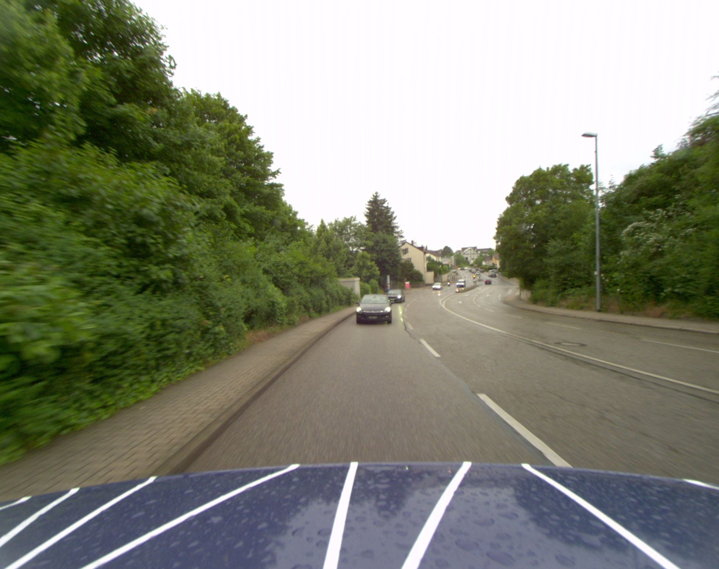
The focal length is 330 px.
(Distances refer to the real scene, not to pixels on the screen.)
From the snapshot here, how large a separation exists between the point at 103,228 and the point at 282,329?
27.5 feet

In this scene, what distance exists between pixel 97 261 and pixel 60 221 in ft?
4.95

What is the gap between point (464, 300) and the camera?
37264 millimetres

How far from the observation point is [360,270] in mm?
51040

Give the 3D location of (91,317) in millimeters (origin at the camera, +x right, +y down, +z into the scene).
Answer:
(-3039, 377, 3733)

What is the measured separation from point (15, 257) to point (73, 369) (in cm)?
189

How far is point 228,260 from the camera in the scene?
10.9 m

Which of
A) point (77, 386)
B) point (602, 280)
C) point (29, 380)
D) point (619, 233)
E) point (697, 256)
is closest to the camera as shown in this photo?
point (29, 380)

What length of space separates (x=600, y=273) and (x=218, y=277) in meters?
20.6

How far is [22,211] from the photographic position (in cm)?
493

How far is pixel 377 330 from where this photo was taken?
537 inches

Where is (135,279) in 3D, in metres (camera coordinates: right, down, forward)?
(-3.85, -0.07, 5.69)

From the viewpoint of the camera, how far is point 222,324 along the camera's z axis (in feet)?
25.3

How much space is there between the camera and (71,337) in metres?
3.83

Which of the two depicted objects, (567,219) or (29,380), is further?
(567,219)

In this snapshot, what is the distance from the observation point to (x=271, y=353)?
8758 millimetres

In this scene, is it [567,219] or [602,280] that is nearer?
[602,280]

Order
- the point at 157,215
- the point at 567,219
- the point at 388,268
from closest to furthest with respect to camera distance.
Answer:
the point at 157,215, the point at 567,219, the point at 388,268

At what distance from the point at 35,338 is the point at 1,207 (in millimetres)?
3387

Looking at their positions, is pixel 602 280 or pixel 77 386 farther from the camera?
pixel 602 280

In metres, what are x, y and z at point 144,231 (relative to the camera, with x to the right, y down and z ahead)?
(-4.07, -1.00, 6.30)

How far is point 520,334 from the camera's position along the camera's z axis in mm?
11787

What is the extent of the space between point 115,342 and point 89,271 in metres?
1.23
